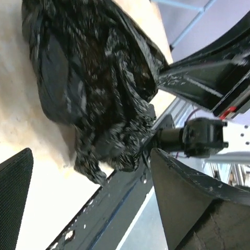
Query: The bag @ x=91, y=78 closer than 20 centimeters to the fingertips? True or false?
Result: true
